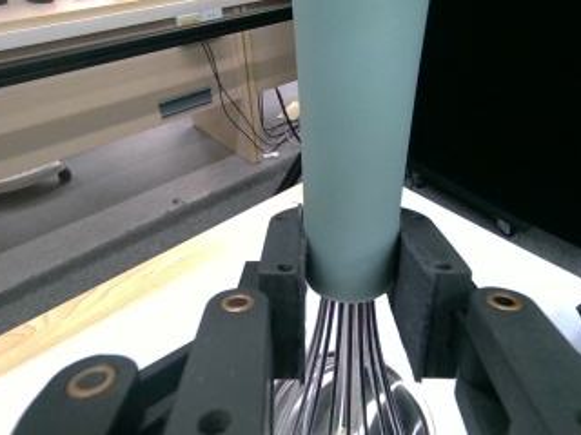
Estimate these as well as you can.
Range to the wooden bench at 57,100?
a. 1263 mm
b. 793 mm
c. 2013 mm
a
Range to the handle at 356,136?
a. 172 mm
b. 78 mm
b
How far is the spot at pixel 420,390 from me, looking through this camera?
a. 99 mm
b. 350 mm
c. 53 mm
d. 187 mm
b
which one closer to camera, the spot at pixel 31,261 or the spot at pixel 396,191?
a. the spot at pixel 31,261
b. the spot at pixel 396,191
b
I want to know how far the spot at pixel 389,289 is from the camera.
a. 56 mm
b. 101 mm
b
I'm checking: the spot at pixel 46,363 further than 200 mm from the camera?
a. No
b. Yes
b
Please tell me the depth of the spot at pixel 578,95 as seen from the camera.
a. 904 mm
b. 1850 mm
a
